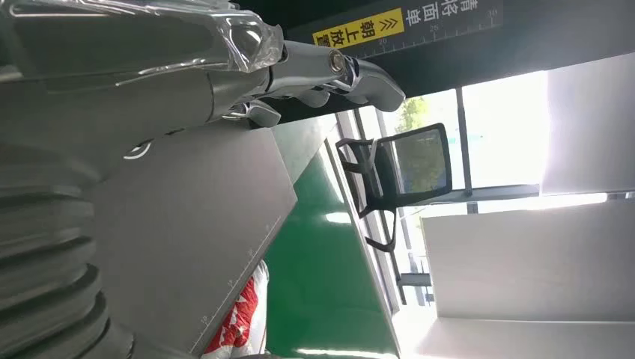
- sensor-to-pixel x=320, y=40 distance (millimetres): 317
